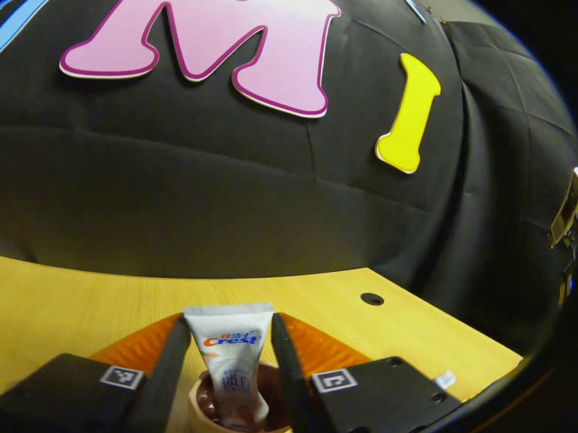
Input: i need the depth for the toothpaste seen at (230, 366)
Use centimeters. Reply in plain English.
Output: The toothpaste seen at (230, 366) has a depth from the camera of 11.3 centimeters.
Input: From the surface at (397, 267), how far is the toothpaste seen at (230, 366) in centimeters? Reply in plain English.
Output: A string stretched from the surface at (397, 267) to the toothpaste seen at (230, 366) would measure 61.3 centimeters.
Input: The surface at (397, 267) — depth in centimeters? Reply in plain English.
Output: The z-distance from the camera to the surface at (397, 267) is 61.4 centimeters.
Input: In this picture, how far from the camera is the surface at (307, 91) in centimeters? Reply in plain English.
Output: The distance between the lens and the surface at (307, 91) is 29.3 centimeters.
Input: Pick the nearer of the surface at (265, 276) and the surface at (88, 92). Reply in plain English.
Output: Out of the surface at (265, 276) and the surface at (88, 92), closest to the camera is the surface at (88, 92).
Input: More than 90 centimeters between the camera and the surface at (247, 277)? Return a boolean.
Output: false
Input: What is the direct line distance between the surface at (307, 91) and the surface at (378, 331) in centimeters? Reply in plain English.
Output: Straight-line distance, the surface at (307, 91) to the surface at (378, 331): 41.9 centimeters.
